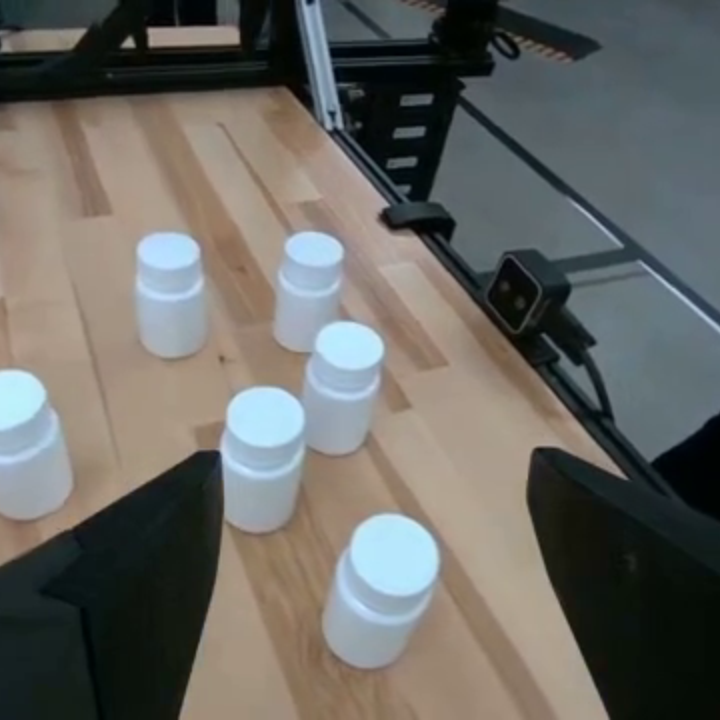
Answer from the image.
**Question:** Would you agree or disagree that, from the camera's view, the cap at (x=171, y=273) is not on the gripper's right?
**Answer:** Agree

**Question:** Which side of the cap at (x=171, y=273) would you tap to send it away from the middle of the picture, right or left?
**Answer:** Right

